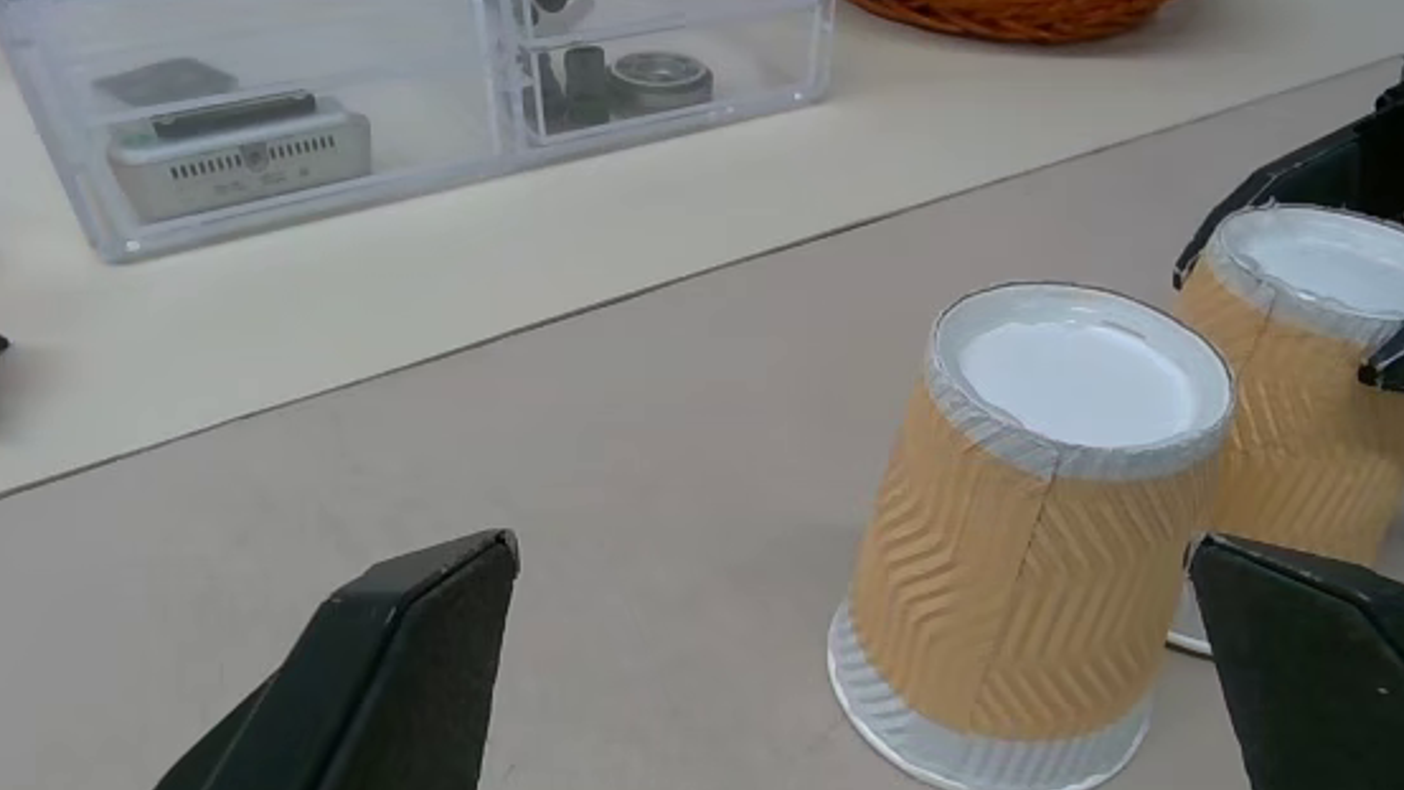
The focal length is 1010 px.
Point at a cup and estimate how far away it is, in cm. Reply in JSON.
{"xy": [1001, 626], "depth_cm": 18.0}
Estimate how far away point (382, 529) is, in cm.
25.3
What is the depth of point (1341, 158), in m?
0.237
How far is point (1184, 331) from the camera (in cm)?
18.2
